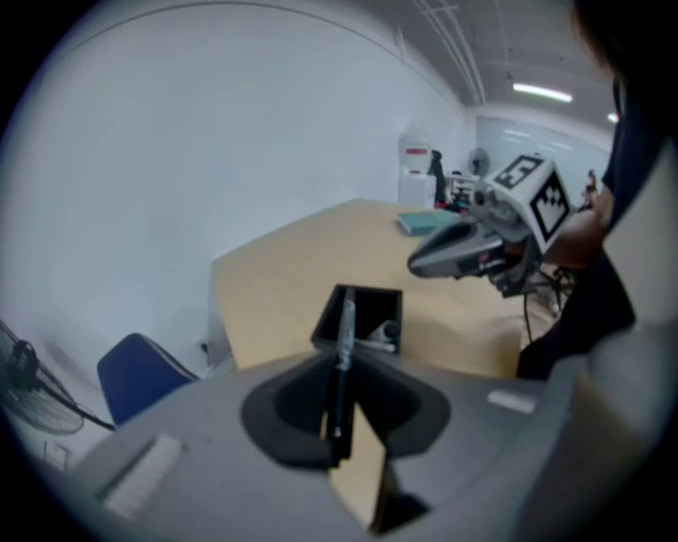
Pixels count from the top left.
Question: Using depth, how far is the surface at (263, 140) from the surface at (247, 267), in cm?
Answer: Around 59.4 cm.

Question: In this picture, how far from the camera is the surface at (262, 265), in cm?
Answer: It's roughly 51.6 cm from the lens.

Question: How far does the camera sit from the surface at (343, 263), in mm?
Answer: The depth is 455 mm.

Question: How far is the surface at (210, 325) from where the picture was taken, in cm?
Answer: 69.3 cm from the camera.

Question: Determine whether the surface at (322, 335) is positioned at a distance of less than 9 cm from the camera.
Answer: no

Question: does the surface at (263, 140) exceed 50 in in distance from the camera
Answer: no

